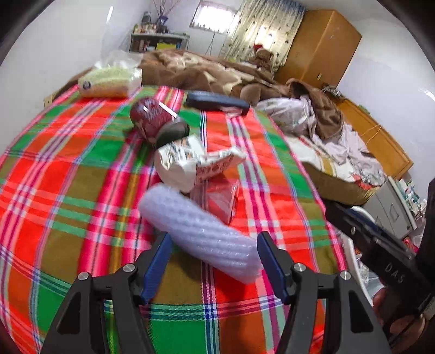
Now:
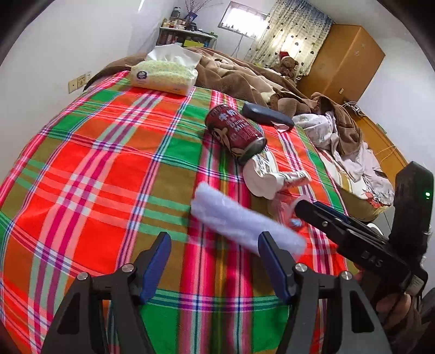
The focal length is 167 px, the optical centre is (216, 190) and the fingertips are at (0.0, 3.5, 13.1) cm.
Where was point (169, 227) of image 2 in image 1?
[73, 223]
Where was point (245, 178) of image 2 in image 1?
[157, 170]
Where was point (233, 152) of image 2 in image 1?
[151, 143]
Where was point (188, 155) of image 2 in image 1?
[107, 154]
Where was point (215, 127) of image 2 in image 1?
[135, 121]
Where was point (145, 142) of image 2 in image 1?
[73, 148]
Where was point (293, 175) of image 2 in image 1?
[211, 157]
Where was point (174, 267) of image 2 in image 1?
[72, 260]
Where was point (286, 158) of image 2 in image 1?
[230, 142]
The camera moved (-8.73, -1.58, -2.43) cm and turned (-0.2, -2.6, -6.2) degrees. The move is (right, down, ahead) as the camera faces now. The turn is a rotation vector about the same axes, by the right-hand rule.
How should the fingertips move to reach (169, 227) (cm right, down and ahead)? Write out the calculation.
Match in image 1: (73, 223)
Lens distortion: too large to triangulate
Depth ≈ 14.1 cm
Right of the camera ≈ -4.1 cm
Down from the camera ≈ 3.2 cm
From the fingertips = (right, down, depth) - fingertips = (-4.1, 3.2, 14.1) - (0.0, 3.5, 13.1) = (-4.1, -0.3, 1.0) cm
Between the fingers? maybe
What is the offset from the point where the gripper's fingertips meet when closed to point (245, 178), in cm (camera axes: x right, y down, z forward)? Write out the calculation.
Match in image 1: (157, 170)
Lens distortion: small
With the camera's turn undone = (157, 170) rotated by (0.2, 2.6, 6.2) degrees = (168, 164)
Shift in x = 168 - 245 = -77 px
Pixels from centre = 168 - 216 = -48 px
Depth = (focal length * move right - pixels from centre * move ahead) / shift = (167 * (-8.73) - (-48) * (-2.43)) / (-77) = (-1457.91 - 116.64) / (-77) = -1574.55 / (-77) = 20.4 cm
Right of the camera = (x - centre x) * depth / focal length = (245 - 216) * 20.4 / 167 = 3.5 cm
Down from the camera = (y - centre y) * depth / focal length = (178 - 190) * 20.4 / 167 = -1.5 cm
From the fingertips = (right, down, depth) - fingertips = (3.5, -1.5, 20.4) - (0.0, 3.5, 13.1) = (3.5, -5.0, 7.3) cm
Between the fingers? no
